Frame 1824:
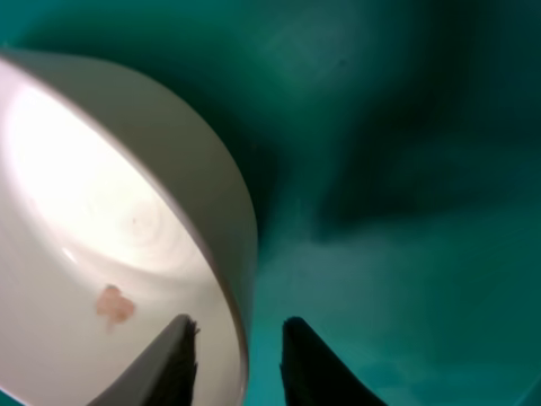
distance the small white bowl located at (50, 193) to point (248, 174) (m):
0.07
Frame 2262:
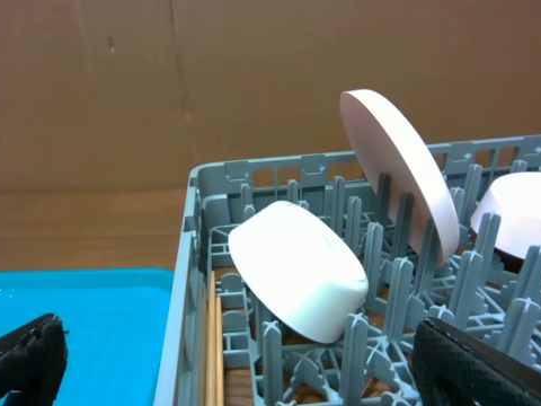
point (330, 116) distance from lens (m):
0.58
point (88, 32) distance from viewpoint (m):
0.53
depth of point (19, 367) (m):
0.07
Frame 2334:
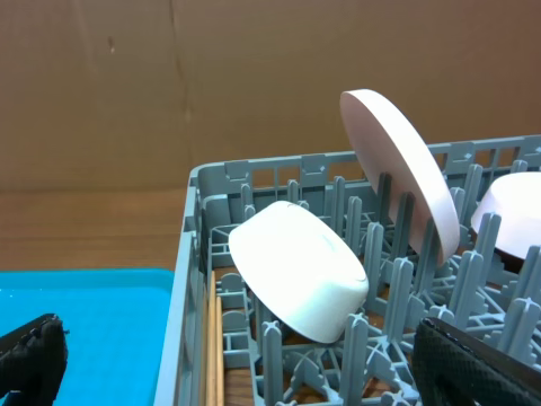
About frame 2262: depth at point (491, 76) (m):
0.56
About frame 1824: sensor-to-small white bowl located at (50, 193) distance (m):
0.12
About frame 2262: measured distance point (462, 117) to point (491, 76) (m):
0.07
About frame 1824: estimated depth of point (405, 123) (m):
0.09
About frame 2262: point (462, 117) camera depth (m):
0.59
